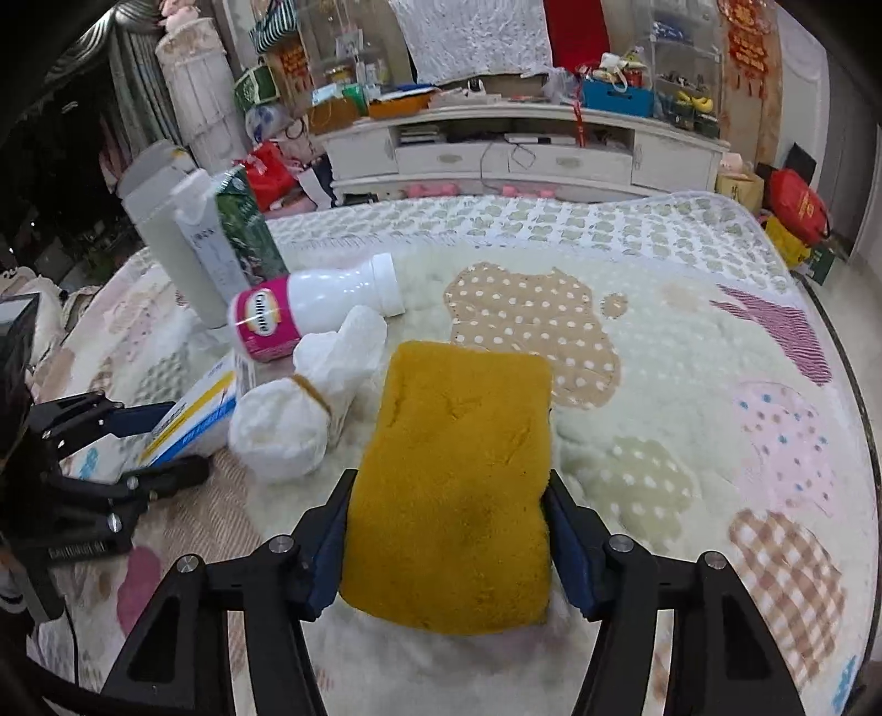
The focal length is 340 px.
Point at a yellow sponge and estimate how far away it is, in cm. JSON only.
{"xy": [445, 550], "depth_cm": 8.7}
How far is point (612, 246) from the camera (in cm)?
22.7
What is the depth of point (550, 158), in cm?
113.4
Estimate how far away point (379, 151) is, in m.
1.32
